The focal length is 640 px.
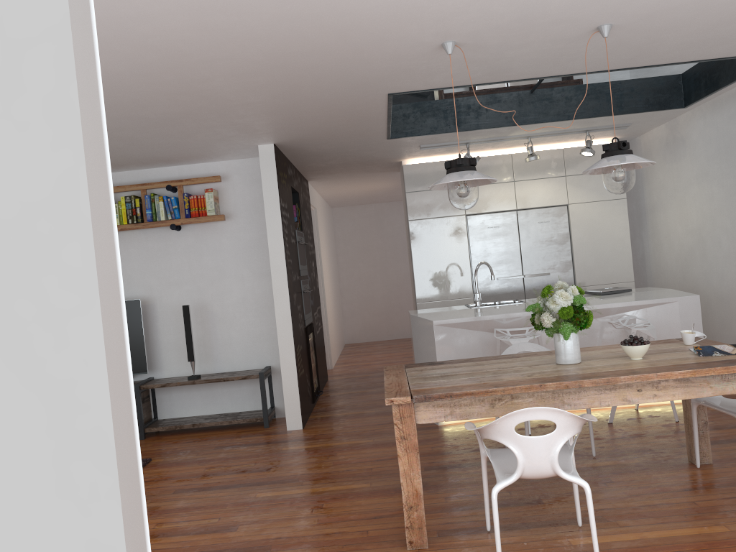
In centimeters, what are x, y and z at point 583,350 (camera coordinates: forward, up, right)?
(378, -44, 128)

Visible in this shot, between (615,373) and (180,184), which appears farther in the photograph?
(180,184)

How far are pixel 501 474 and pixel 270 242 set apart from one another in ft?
10.9

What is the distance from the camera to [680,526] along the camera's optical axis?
2.98m

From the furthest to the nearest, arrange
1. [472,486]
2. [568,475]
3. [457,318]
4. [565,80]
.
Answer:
[565,80] → [457,318] → [472,486] → [568,475]

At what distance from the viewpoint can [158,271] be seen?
6.14 meters

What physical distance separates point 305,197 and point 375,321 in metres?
4.63

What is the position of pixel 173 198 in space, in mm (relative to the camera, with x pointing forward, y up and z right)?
(5967, 730, -1820)

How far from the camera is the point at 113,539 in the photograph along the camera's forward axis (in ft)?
3.68

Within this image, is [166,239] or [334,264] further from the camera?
[334,264]

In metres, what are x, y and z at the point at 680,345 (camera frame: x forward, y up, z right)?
(3.62, -0.39, 1.77)

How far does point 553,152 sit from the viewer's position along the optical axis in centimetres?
699

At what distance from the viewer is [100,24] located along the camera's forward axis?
2.75m

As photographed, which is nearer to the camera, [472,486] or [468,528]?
[468,528]

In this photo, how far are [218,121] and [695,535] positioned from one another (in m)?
3.84

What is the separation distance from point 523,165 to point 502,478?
4856 mm

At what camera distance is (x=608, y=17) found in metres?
3.28

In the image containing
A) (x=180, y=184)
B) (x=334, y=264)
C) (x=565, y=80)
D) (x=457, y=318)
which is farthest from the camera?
(x=334, y=264)

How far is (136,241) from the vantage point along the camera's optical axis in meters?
6.14

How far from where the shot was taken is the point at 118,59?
125 inches

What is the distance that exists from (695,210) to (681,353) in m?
3.19

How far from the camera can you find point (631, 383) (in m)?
2.99

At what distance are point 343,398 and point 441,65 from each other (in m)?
3.95
